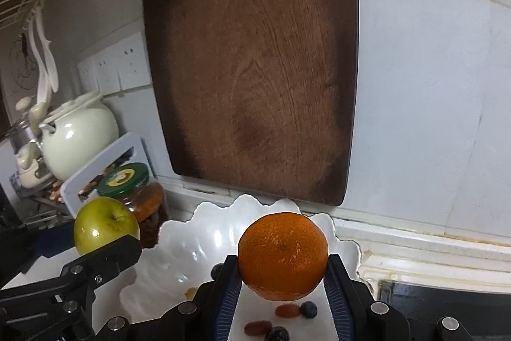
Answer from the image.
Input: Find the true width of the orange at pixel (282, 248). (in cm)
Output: About 4.1 cm.
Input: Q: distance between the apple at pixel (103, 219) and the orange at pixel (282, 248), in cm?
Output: About 10.8 cm.
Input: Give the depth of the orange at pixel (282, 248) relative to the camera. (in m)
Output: About 0.106 m.
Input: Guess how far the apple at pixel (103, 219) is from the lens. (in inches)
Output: About 4.7 in.
